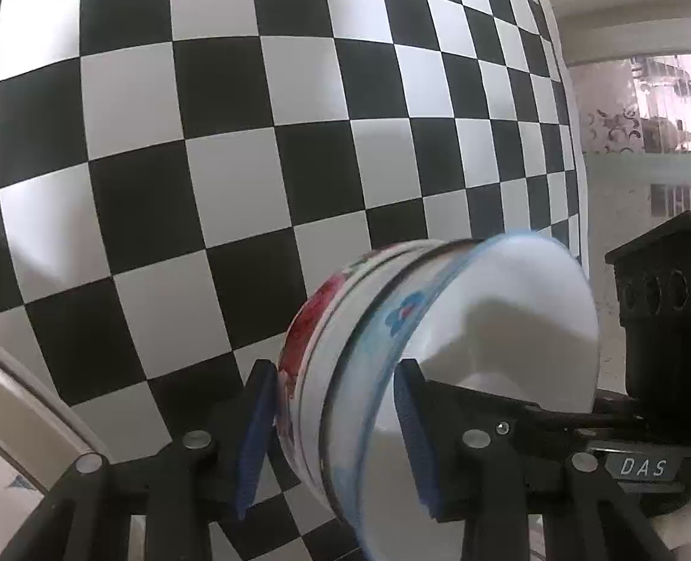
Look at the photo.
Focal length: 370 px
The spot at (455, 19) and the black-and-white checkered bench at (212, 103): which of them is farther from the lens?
The spot at (455, 19).

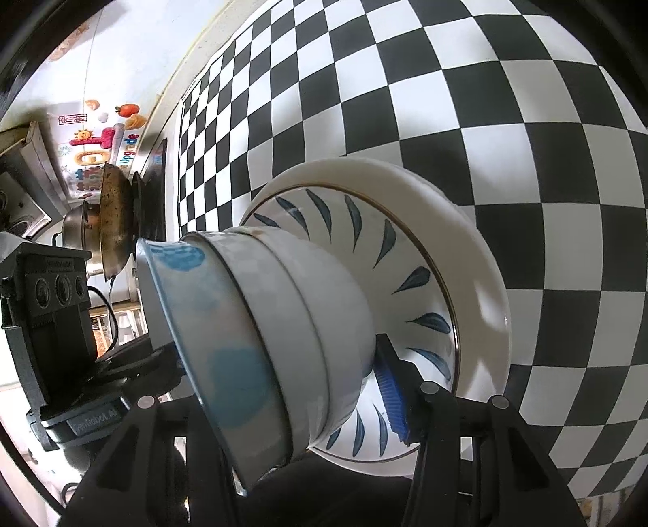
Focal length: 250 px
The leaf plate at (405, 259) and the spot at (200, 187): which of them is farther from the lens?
The spot at (200, 187).

